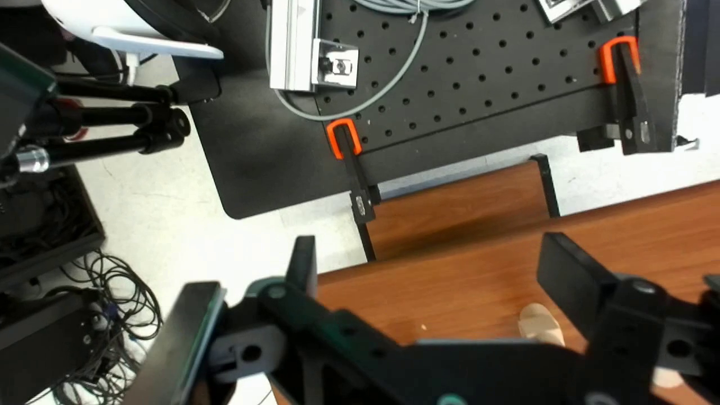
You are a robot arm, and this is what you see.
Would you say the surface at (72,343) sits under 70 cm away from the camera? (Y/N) N
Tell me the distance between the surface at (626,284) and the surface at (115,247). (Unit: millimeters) 1654
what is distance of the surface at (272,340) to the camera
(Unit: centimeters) 11.2
